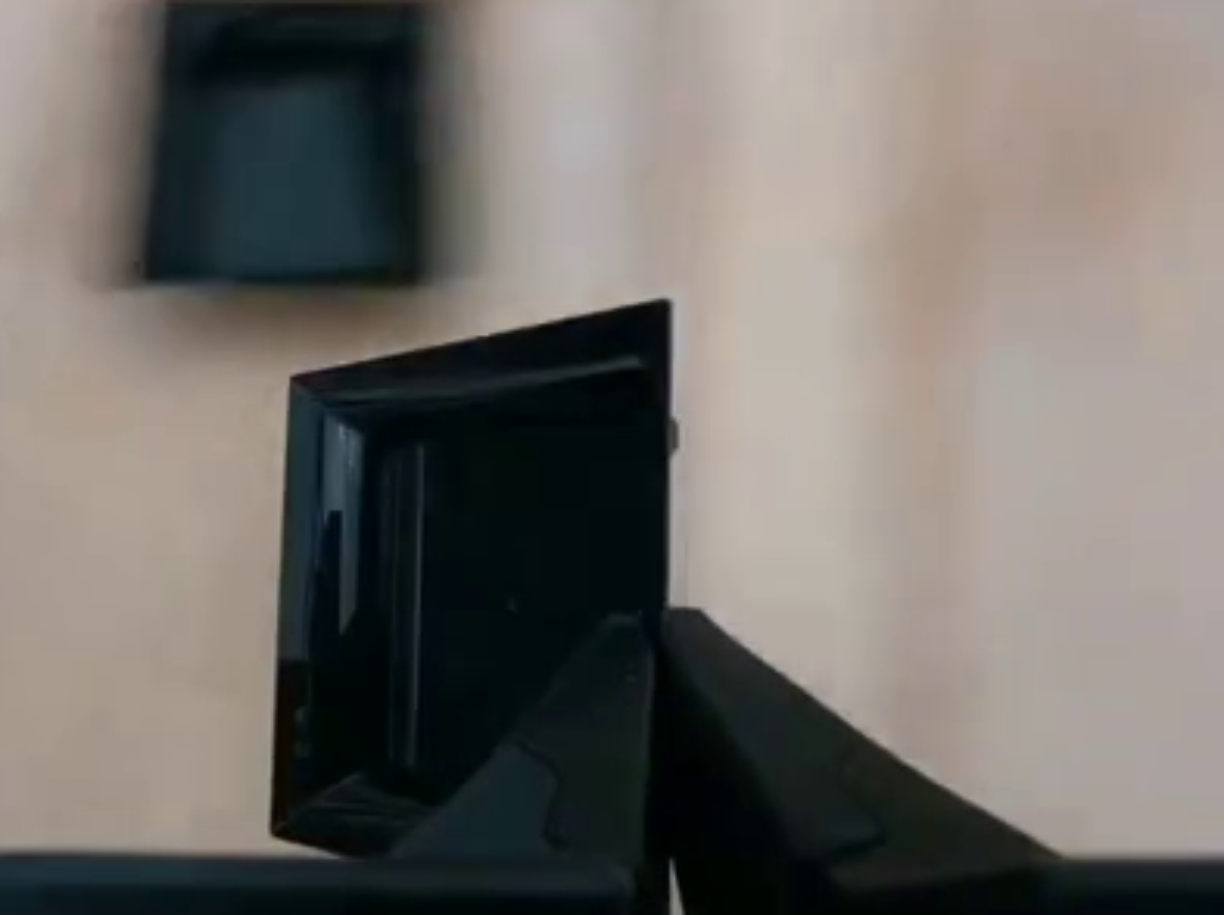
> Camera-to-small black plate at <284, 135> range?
roughly 190 mm
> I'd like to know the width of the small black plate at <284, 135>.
roughly 50 mm
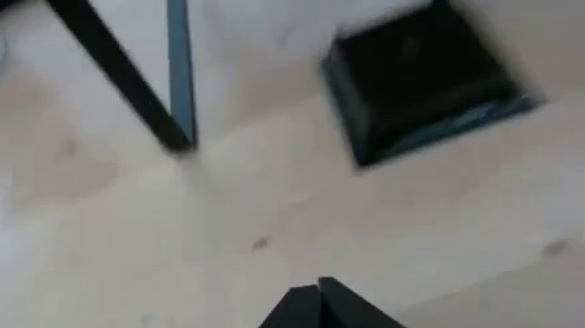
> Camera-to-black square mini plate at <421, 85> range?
roughly 154 mm
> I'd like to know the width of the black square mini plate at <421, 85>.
roughly 57 mm
